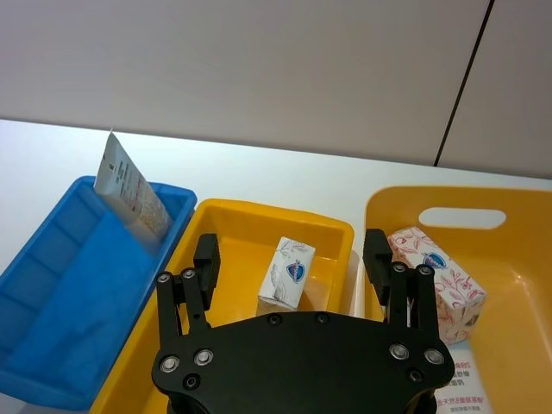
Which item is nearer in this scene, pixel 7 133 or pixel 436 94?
pixel 436 94

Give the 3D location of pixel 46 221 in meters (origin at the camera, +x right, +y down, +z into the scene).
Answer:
(-0.294, 0.020, 0.426)

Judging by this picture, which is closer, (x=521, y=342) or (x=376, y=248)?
(x=376, y=248)

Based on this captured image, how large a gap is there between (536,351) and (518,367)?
0.026 m

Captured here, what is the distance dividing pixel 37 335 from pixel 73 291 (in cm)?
5.8

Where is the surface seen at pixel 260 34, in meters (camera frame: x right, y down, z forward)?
(-0.021, -0.206, 0.404)

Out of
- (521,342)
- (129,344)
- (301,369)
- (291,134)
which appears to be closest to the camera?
(301,369)

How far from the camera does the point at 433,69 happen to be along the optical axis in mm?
372

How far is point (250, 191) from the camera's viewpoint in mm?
506

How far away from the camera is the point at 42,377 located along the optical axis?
36.5 centimetres

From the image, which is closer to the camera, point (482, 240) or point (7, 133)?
point (482, 240)

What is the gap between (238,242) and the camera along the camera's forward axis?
1.443 feet

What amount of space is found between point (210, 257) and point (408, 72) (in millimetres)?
338

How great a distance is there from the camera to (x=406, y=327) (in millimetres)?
114

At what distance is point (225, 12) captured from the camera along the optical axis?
395 millimetres

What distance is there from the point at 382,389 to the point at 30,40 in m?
0.637

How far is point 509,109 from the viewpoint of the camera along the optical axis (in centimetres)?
38.2

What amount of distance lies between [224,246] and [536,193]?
13.35 inches

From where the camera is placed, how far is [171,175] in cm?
54.8

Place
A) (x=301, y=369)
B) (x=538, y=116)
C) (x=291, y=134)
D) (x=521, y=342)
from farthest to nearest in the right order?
(x=291, y=134) > (x=538, y=116) > (x=521, y=342) > (x=301, y=369)

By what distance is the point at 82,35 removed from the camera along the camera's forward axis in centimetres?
47.1

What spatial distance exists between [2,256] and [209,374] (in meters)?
0.525

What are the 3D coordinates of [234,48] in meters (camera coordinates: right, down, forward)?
(-0.056, -0.201, 0.432)
